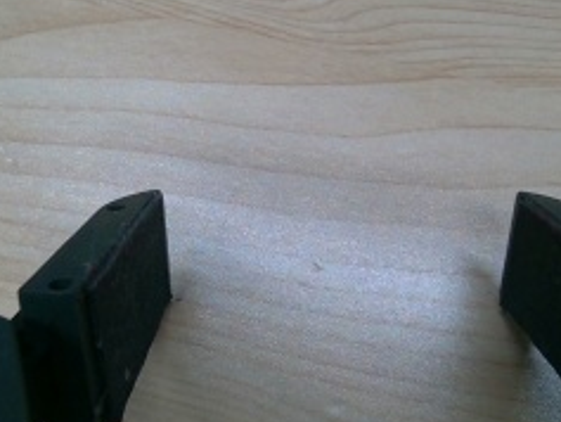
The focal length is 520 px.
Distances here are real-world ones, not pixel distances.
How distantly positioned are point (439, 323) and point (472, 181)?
0.118 ft

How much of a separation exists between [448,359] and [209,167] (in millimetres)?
67

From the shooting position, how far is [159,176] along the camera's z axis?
0.396ft

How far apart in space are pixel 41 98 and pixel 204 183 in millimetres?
50

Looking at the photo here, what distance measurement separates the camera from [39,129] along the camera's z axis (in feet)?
0.418

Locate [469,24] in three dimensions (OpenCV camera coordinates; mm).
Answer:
(54, -53, 143)

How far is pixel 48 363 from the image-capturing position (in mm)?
64

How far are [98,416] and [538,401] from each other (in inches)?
3.10

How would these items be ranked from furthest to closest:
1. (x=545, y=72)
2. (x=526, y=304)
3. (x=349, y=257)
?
(x=545, y=72) → (x=349, y=257) → (x=526, y=304)

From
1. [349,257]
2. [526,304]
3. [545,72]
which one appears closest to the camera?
[526,304]

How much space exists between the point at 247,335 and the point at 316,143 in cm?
4.9

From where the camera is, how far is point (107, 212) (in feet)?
0.276

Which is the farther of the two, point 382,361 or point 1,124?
point 1,124

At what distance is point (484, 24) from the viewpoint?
14.4 centimetres

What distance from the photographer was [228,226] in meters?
0.114

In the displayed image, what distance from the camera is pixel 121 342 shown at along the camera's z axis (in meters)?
0.072

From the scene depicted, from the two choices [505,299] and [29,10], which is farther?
[29,10]

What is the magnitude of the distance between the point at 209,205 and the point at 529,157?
7.7 centimetres

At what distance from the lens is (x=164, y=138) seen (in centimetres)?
12.6

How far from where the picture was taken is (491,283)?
0.108 metres

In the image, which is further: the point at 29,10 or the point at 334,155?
the point at 29,10

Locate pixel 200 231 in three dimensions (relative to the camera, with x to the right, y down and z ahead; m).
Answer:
(-0.018, 0.004, 0.114)

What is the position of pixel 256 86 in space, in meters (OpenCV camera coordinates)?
(-0.006, -0.032, 0.133)
